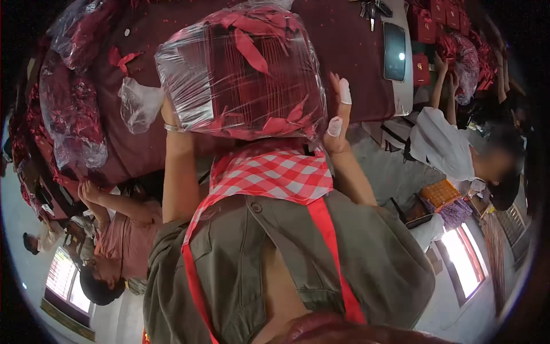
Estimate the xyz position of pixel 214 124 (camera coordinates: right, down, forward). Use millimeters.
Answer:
(-84, -78, 251)

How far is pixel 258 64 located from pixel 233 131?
0.377 feet

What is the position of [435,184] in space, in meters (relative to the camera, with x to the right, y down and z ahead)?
(2.099, 0.117, 1.477)

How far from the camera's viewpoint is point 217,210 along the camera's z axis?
0.191 meters

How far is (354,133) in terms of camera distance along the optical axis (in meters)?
1.279

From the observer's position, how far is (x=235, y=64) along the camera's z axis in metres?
0.198

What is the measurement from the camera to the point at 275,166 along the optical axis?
0.243 metres

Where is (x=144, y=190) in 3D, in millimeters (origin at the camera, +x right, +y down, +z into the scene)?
(-644, 77, 735)

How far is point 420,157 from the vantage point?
643mm

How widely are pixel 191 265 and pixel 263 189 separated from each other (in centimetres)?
11.6

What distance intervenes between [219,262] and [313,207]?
0.111m

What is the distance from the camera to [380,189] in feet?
5.602

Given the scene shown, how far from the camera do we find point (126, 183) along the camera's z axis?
2.398 ft

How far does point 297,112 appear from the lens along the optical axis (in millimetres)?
257

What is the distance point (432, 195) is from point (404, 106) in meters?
2.029

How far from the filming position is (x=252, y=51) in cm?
19.0
